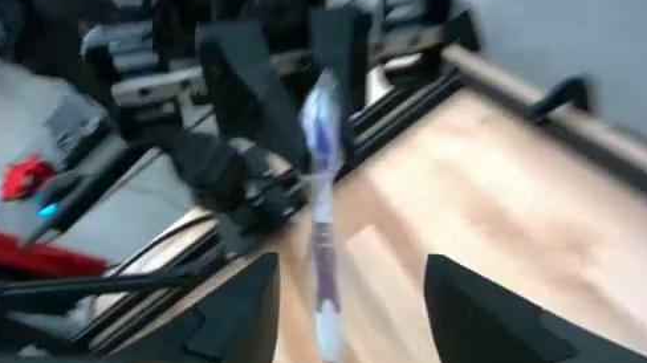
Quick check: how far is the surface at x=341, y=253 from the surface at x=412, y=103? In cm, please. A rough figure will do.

Somewhere around 25 cm.

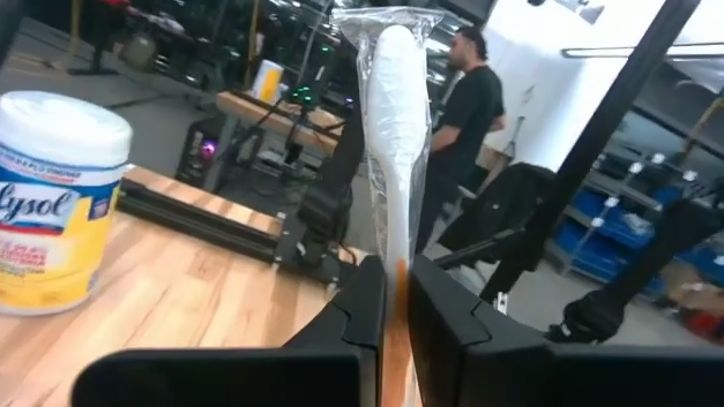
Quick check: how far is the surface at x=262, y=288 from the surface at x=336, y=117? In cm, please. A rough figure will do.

Somewhere around 167 cm.

